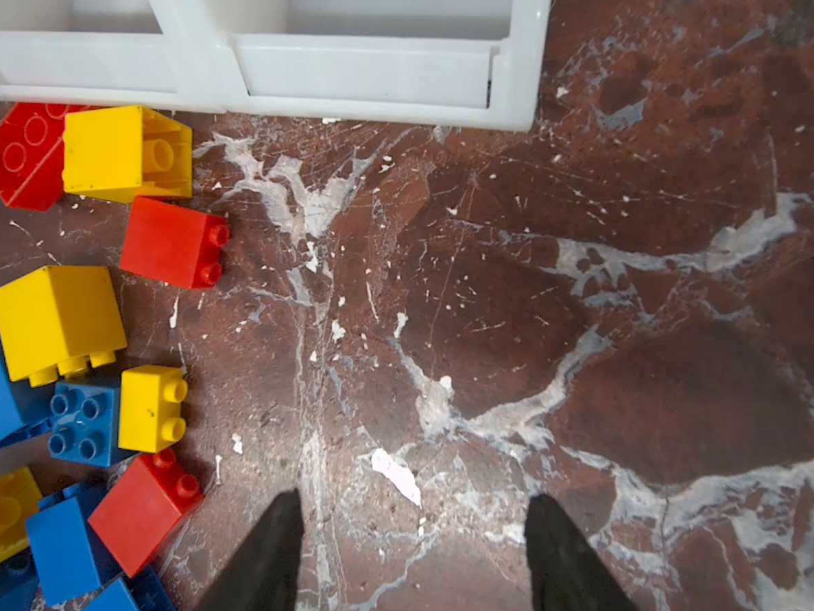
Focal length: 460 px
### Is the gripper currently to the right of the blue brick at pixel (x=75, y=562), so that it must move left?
Yes

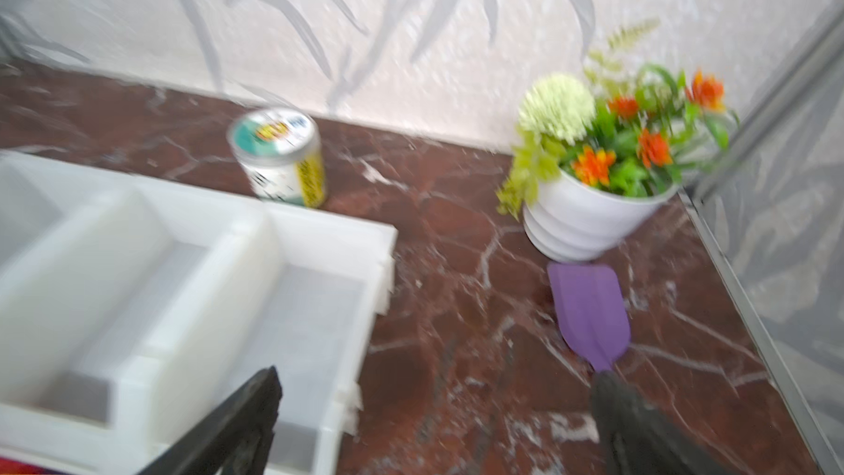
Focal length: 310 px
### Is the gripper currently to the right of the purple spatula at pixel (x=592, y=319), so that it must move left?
No

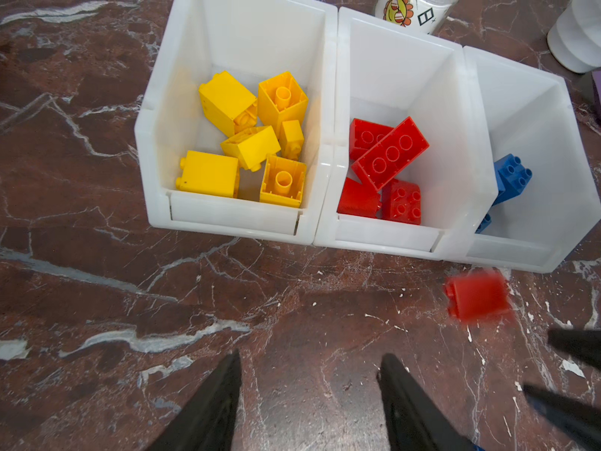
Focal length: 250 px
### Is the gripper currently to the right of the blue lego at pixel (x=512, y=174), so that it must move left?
No

